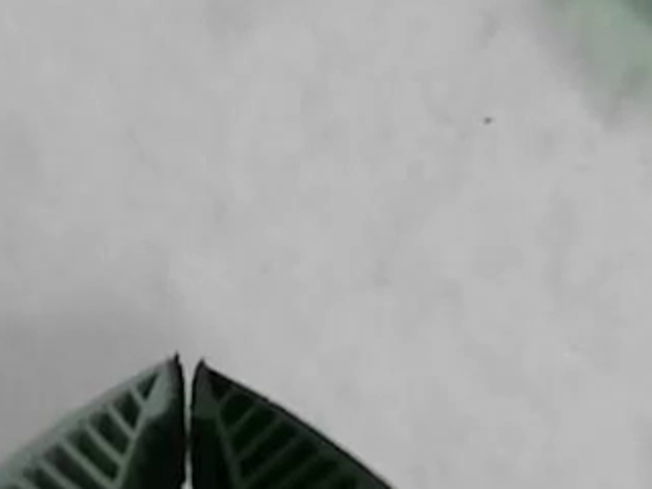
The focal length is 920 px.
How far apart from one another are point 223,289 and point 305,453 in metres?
0.06

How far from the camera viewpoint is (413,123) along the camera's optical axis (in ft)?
0.57

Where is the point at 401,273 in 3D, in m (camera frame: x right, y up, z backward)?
(0.014, -0.005, -0.171)

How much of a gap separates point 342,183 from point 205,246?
28mm

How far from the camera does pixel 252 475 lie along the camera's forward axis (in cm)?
10.9

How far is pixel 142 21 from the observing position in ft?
0.58

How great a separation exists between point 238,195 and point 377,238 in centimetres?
2.7

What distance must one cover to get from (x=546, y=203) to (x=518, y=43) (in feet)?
0.10

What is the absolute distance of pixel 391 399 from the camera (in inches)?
6.62

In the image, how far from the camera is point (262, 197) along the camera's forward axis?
17.2 cm

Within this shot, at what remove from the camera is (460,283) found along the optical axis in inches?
6.72

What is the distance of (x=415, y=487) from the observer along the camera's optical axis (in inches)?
6.55

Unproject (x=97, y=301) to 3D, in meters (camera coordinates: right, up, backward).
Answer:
(-0.043, -0.011, -0.170)

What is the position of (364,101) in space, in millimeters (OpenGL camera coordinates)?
(7, 27, -174)

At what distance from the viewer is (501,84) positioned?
175 mm

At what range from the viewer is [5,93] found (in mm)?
175

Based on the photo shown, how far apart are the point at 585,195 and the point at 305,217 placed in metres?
0.05
